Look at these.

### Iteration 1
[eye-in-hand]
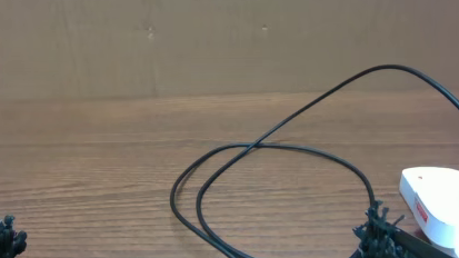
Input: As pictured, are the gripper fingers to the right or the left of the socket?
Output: left
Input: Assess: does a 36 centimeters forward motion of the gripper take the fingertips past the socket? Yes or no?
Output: Yes.

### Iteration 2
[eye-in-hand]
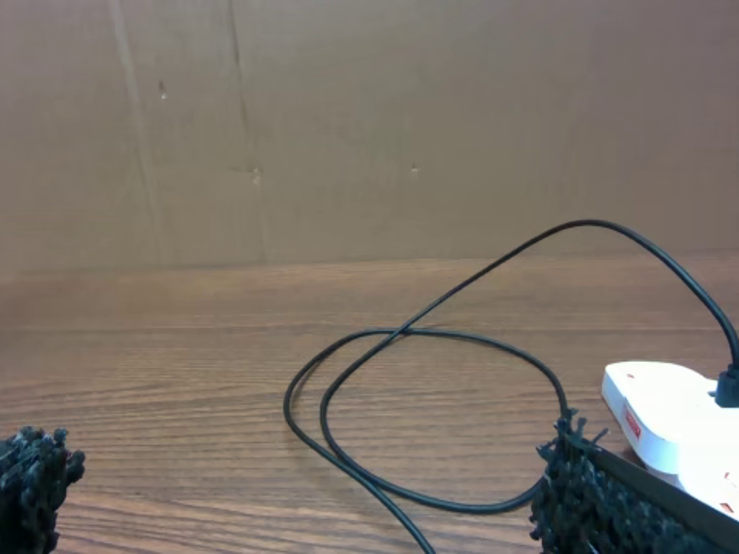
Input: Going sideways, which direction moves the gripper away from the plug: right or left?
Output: left
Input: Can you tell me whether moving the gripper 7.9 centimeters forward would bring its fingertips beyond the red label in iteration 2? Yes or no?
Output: No.
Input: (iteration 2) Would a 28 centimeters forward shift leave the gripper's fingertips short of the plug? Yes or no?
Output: No.
